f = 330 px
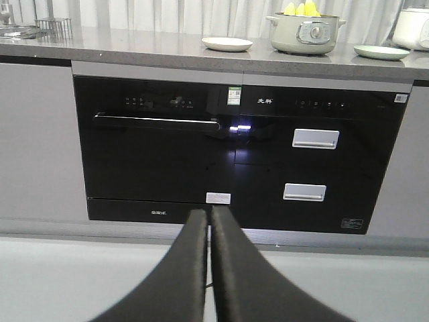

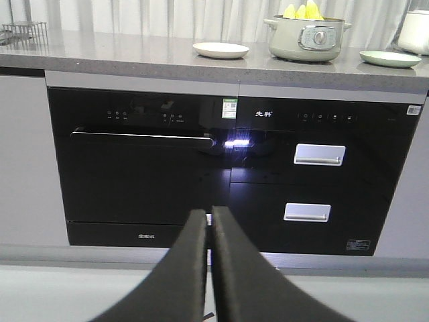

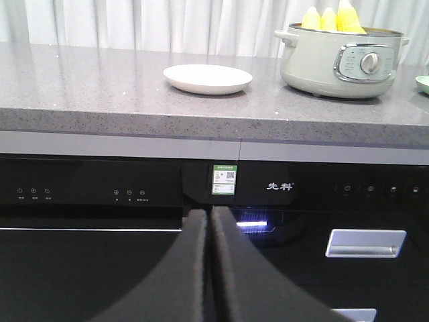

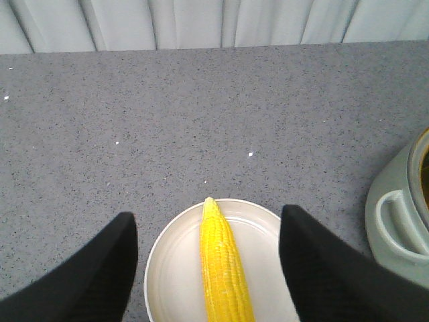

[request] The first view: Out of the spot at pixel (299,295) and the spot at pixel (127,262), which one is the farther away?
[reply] The spot at pixel (127,262)
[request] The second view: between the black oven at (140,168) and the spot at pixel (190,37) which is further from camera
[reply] The spot at pixel (190,37)
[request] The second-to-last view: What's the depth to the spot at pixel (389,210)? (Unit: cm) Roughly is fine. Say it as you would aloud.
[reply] Sixty-eight centimetres
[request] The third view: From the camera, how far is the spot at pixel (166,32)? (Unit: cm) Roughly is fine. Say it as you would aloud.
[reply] One hundred ten centimetres
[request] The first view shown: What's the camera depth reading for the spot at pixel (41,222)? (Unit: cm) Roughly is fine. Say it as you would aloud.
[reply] One hundred forty-one centimetres
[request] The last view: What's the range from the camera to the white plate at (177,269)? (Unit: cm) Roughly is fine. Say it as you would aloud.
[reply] Forty-one centimetres
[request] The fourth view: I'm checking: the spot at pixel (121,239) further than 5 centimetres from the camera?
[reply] Yep
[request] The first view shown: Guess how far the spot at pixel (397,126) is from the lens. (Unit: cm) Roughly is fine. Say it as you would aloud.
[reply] One hundred twenty-one centimetres
